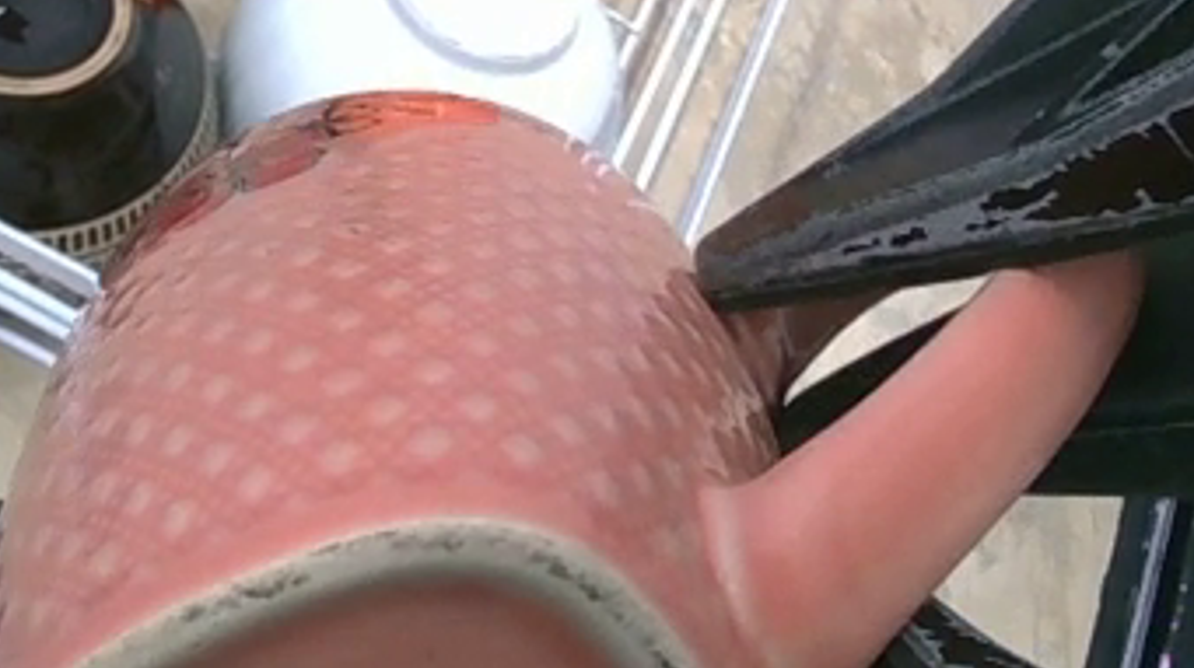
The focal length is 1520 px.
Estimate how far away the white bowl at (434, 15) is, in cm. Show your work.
Real size ≈ 10.2 cm
Opposite edges: (238, 6), (616, 25)
Size in pixels = √((616 - 238)² + (25 - 6)²) = 378 px
Distance from the camera = focal length × real size / size in pixels = 1520 × 10.2 / 378 = 41.0 cm
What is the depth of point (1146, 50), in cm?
12.4
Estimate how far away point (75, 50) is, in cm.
35.3
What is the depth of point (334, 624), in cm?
9.0
